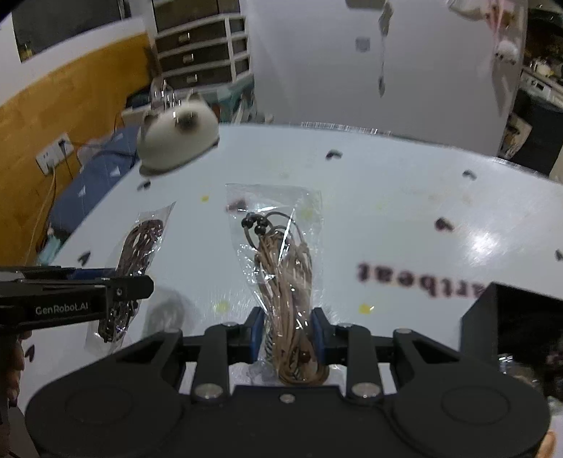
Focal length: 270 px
**Question:** Please verify whether the lens is less than 180 centimeters from the spot at column 447, row 69.
**Answer:** yes

**Question:** Depth to the dark bag at column 144, row 232, please.
**Answer:** ~18.2 centimeters

**Question:** Of the spot at column 267, row 94 and the spot at column 413, row 285, which sits deeper in the scene?
**Answer:** the spot at column 267, row 94

**Question:** Which is at a greater distance from the camera, the spot at column 472, row 230 or the spot at column 336, row 130?
**Answer:** the spot at column 336, row 130

**Question:** The spot at column 125, row 404 is how far from the camera?
**Answer:** ~4.3 centimeters

**Question:** Guess how far the spot at column 370, row 267 is from the lens.
**Answer:** ~29.2 centimeters

